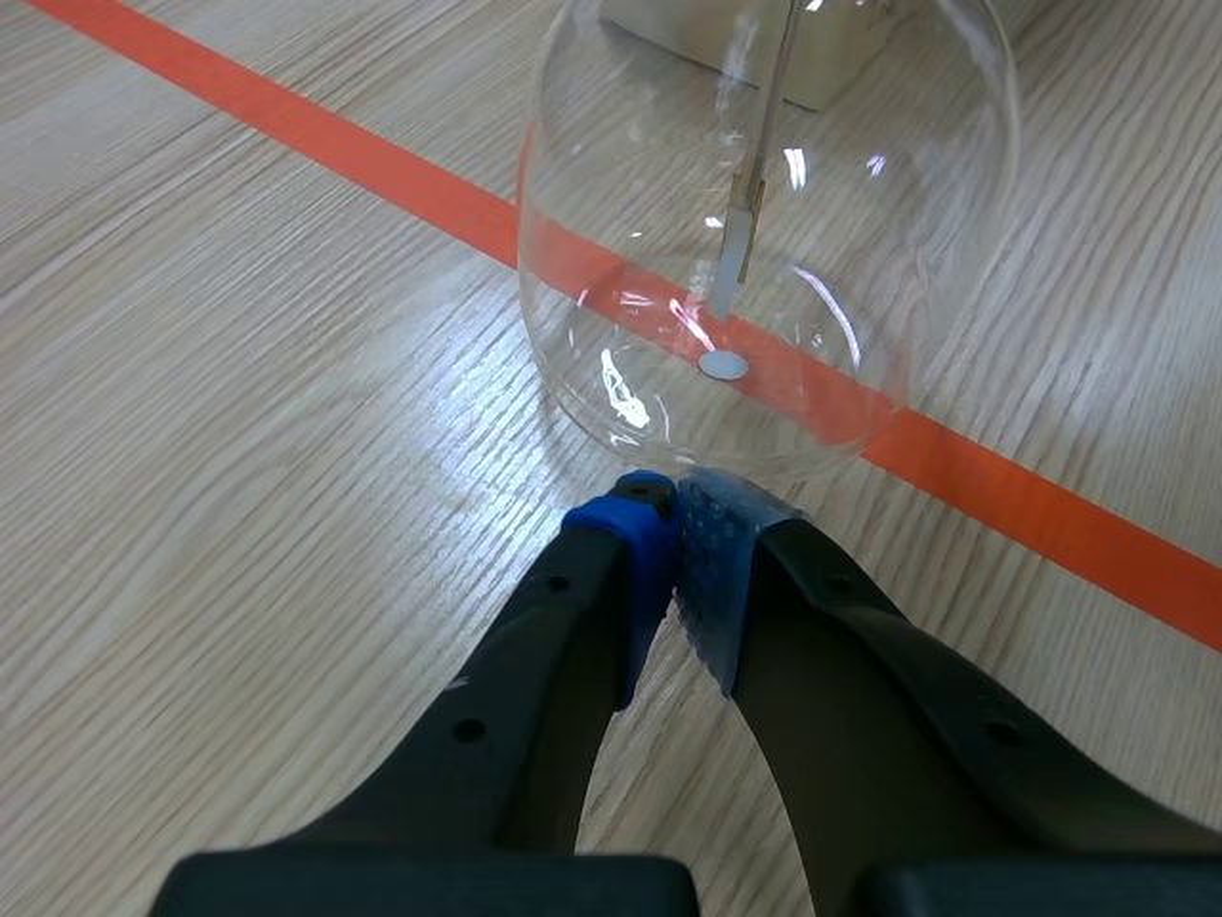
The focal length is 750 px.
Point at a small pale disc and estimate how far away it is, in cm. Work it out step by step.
Location: (718, 363)
Endpoints: (699, 365), (747, 365)
Span in the image = 747 − 699 = 48 px
Physical span ≈ 1.2 cm
Distance = focal length × physical span / span in the image = 750 × 1.2 / 48 = 18.8 cm
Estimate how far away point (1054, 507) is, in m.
0.173
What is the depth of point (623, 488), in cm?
12.0
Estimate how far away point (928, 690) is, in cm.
7.1
